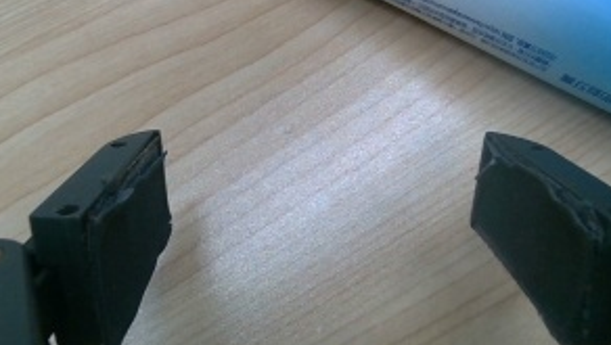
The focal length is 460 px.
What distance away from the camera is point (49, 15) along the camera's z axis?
0.141m

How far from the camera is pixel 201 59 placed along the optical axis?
0.446 ft

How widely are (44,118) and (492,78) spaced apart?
13.2 cm

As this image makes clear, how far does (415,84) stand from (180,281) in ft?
0.282

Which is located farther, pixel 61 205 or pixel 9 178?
pixel 9 178

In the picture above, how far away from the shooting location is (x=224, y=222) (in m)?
0.118

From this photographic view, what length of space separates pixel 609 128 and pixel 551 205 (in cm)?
7.4

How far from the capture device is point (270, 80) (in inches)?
5.28

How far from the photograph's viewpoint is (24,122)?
0.126m

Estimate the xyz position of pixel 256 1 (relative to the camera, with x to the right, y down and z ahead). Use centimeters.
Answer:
(-1.6, -5.5, 14.5)

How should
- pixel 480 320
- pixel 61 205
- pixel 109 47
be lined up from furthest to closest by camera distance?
pixel 109 47, pixel 480 320, pixel 61 205

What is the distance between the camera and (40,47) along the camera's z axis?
13.6 cm

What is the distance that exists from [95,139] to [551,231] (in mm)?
113

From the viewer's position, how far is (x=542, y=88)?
13.6cm

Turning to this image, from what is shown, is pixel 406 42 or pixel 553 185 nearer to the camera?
pixel 553 185

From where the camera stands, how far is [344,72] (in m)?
0.136

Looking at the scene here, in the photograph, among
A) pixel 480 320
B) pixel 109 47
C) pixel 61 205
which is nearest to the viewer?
pixel 61 205

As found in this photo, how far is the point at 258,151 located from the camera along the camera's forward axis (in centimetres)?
12.6

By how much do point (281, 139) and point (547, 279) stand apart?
7.3cm

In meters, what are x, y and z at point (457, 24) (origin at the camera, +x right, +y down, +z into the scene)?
(0.043, -0.042, 0.129)

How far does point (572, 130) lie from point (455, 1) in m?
0.051

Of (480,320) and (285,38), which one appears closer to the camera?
(480,320)

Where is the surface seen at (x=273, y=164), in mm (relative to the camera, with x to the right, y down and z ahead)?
(-9, -2, 124)
